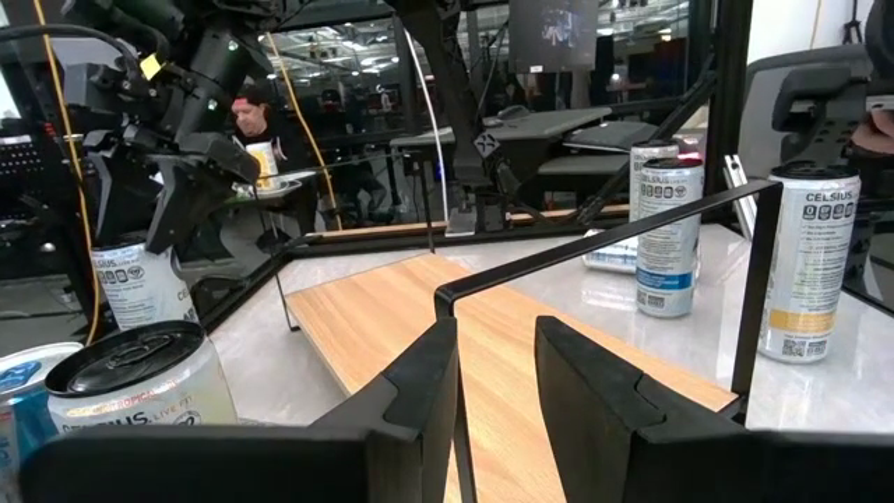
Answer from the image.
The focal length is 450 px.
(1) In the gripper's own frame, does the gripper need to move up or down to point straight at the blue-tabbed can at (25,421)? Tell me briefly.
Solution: Shift down.
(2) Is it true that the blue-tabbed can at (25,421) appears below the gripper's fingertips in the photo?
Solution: Yes.
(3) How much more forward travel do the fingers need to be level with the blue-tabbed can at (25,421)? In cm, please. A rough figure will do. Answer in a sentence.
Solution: To be level with the blue-tabbed can at (25,421), the gripper must still advance 7cm.
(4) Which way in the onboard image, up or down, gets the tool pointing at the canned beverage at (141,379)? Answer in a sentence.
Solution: To aim directly at the canned beverage at (141,379), the end effector must shift, in its own camera frame, down.
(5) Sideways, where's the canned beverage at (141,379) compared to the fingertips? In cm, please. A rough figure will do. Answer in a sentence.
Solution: The lateral shift required before the jaws line up with the canned beverage at (141,379) is 12cm to the left.
